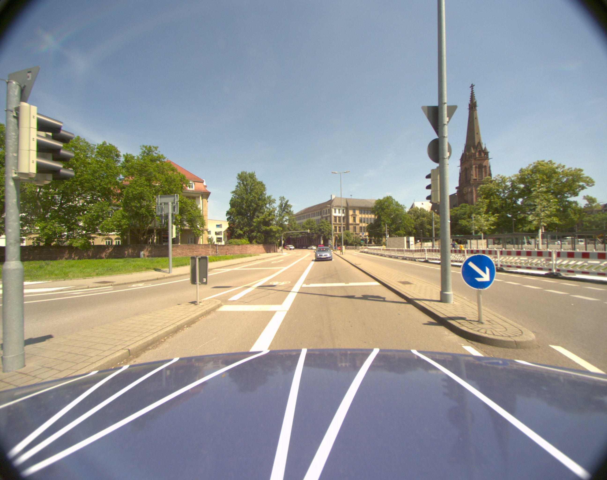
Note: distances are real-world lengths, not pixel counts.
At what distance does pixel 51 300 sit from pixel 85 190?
4029cm

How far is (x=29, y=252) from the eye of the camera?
1214 inches

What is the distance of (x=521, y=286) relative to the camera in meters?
7.59

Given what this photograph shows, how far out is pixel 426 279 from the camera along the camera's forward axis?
928cm

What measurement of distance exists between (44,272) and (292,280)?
1609 cm

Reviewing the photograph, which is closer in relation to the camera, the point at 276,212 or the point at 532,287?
the point at 532,287

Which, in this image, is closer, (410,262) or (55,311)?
(55,311)

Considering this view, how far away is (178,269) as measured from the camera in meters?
16.8

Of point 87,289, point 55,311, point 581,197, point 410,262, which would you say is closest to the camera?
point 55,311

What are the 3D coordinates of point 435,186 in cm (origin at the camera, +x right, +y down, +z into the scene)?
(308, -130, 501)

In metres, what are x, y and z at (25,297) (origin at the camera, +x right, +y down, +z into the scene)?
(-11.01, 2.15, 8.40)

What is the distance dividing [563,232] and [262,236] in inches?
1863

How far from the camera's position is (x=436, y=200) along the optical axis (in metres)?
5.00

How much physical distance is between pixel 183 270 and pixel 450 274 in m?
17.3

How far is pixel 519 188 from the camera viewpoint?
5808 cm

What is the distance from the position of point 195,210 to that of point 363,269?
3947 centimetres

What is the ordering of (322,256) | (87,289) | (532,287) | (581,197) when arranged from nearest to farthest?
1. (532,287)
2. (87,289)
3. (322,256)
4. (581,197)

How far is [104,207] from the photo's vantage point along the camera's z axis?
99.4ft

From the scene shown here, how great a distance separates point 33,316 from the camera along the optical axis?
5804 mm

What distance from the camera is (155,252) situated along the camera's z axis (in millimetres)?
37178

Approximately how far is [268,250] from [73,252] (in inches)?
1355

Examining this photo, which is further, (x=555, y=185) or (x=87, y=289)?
(x=555, y=185)

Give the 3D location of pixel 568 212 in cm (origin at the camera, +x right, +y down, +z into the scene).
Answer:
(5704, -654, 4619)
